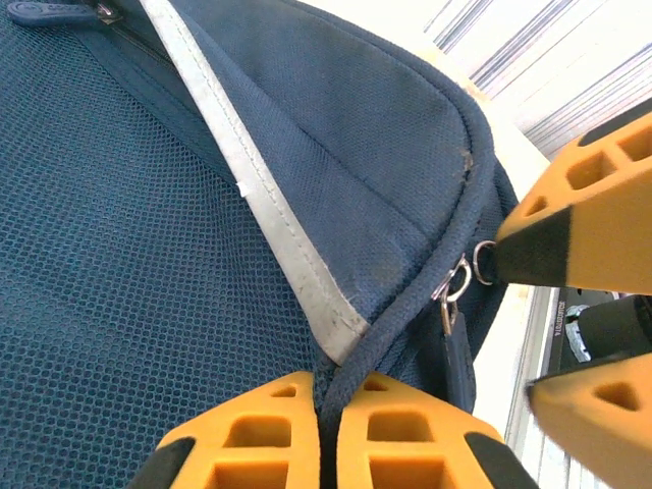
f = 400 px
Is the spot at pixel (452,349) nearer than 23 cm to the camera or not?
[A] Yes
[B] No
A
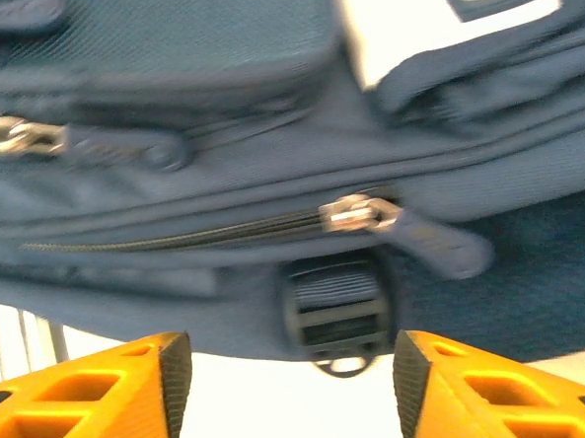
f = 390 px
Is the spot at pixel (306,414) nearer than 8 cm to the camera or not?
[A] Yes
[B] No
B
